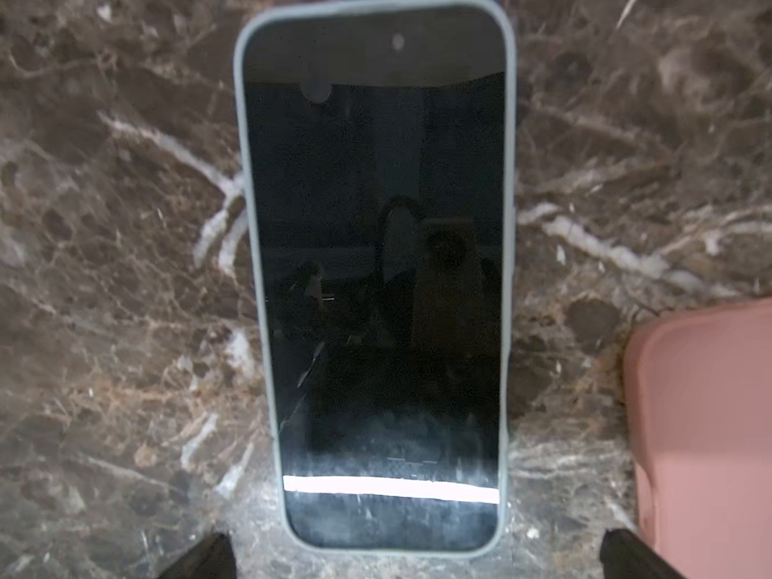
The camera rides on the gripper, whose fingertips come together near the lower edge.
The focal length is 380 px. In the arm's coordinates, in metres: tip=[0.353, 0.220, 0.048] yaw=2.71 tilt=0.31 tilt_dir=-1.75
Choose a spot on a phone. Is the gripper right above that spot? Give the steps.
Phone: at (376, 87)
Where the gripper would land: (426, 492)
Error right in the picture: about -0.015 m
Error up in the picture: about 0.111 m
Picture right, in the arm's axes = (cos(yaw), sin(yaw)) = (cos(2.71), sin(2.71)) = (-0.908, 0.418)
Picture up, in the arm's axes = (-sin(yaw), cos(yaw)) = (-0.418, -0.908)
Move = error right * picture right + error up * picture up = -0.015 * (-0.908, 0.418) + 0.111 * (-0.418, -0.908) = (-0.033, -0.107) m
New position = tip + move = (0.353, 0.220) + (-0.033, -0.107) = (0.320, 0.113) m
Length of the move = sqrt((-0.033)^2 + (-0.107)^2) = 0.112 m
Lined up (within 0.02 m)? 0.112 >= 0.02, so no
